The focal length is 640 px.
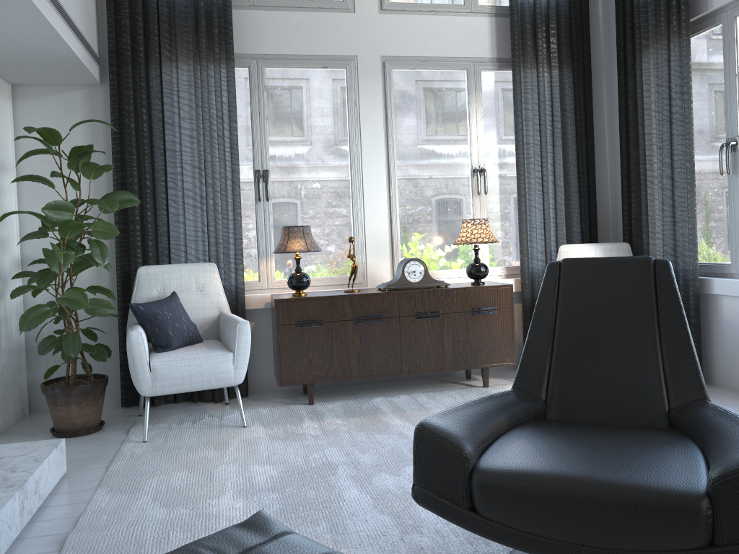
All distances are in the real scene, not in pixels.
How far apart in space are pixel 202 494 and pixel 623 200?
314 cm

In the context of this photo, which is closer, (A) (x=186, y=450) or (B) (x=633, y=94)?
(A) (x=186, y=450)

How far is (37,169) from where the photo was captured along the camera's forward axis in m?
3.69

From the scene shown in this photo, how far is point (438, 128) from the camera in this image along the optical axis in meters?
4.21

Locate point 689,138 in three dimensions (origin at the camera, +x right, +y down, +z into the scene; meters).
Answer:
(1.79, -0.63, 3.57)

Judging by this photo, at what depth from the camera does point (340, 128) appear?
4.08 meters

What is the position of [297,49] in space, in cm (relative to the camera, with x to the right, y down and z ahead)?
(-45, -126, 400)

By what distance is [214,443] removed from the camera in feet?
9.66

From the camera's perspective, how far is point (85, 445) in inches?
119

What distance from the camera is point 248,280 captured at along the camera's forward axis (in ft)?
13.0

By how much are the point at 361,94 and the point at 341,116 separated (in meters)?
0.19

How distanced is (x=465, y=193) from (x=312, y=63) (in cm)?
130

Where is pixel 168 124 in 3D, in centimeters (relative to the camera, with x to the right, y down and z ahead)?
(-117, -74, 372)

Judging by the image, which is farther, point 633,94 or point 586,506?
point 633,94

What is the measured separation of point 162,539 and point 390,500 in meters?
0.74

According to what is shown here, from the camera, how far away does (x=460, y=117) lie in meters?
4.24

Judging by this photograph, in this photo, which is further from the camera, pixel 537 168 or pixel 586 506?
pixel 537 168

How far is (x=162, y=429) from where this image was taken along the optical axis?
321 cm

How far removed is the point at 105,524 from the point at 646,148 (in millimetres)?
3529

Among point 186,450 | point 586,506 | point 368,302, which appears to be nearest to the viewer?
point 586,506

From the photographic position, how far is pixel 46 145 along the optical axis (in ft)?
10.2

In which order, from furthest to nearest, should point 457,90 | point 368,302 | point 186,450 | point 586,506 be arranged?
1. point 457,90
2. point 368,302
3. point 186,450
4. point 586,506

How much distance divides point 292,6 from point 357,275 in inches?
68.1
